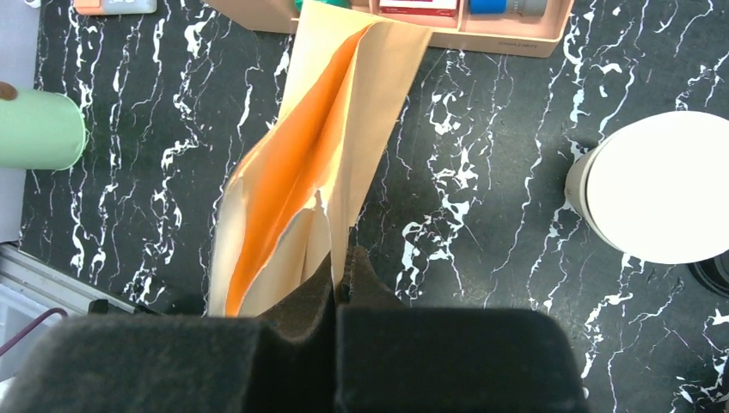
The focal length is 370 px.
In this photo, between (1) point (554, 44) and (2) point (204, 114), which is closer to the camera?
(1) point (554, 44)

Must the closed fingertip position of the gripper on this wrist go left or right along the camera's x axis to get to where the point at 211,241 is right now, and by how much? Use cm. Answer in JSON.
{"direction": "left", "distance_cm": 18.2}

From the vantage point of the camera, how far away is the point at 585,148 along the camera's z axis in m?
0.337

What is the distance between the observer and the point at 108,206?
505 mm

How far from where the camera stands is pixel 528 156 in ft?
1.153

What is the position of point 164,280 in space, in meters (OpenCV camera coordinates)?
(-0.264, 0.093, 0.488)

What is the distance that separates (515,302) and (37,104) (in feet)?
1.980

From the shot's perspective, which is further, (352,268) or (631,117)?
(631,117)

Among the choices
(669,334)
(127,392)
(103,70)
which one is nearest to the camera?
(127,392)

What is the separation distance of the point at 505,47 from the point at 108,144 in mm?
500

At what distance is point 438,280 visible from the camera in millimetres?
386

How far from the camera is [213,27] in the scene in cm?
43.4

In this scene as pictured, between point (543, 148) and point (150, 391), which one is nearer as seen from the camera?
point (150, 391)

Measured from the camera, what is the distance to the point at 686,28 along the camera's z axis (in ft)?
1.012

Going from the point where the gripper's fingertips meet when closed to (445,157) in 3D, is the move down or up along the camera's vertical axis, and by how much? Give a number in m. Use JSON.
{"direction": "up", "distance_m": 0.071}

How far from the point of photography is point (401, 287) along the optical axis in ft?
1.305

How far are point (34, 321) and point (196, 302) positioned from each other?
302mm

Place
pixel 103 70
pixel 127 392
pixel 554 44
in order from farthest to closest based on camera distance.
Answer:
pixel 103 70
pixel 554 44
pixel 127 392

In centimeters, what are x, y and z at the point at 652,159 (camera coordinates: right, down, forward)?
(16.9, -3.0, 21.6)

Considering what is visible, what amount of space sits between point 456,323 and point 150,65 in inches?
21.51

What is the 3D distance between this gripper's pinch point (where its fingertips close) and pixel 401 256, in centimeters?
25.2

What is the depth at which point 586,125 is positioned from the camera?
1.100 ft

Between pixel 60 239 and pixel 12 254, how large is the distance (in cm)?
10.9

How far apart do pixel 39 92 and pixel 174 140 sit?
190 mm

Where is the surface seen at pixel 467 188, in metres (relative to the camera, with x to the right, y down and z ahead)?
(0.101, -0.022, 0.370)

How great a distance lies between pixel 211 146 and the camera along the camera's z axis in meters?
0.449

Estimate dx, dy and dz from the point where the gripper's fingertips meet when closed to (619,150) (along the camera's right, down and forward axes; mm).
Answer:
(160, -54, 71)
